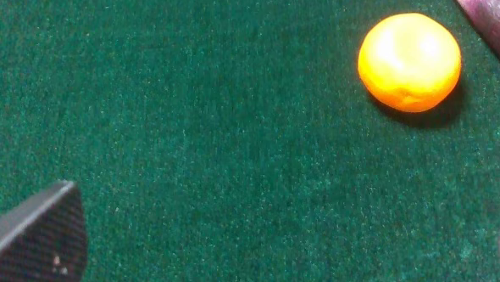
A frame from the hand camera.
### tool tip to the glossy fruit at [409, 59], distance please
approximately 272 mm

